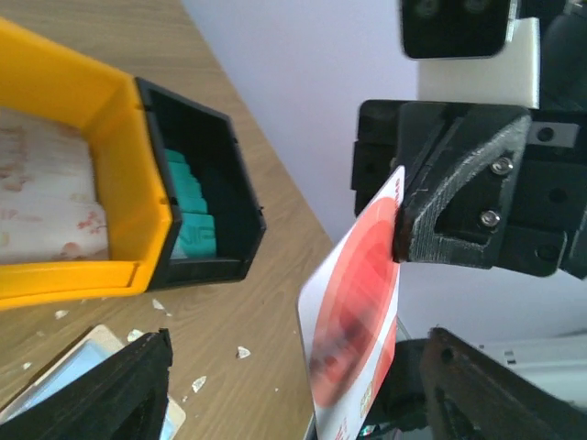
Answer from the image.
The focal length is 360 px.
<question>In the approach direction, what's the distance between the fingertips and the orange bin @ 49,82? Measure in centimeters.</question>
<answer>The orange bin @ 49,82 lies ahead of the gripper tips, along the gripper axis, by 22.2 cm.</answer>
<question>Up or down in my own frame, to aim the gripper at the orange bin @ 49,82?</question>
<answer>To aim directly at the orange bin @ 49,82, the end effector must shift, in its own frame, up.</answer>
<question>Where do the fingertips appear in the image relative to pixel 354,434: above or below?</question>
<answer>The fingertips appear above pixel 354,434 in the image.</answer>
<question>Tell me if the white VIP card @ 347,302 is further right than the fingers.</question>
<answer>yes</answer>
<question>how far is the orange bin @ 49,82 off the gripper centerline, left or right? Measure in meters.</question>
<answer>Relative to the jaws, the side-to-side position of the orange bin @ 49,82 is 0.187 m left.</answer>
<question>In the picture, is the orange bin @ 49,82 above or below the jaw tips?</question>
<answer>The orange bin @ 49,82 appears above the jaw tips in the picture.</answer>
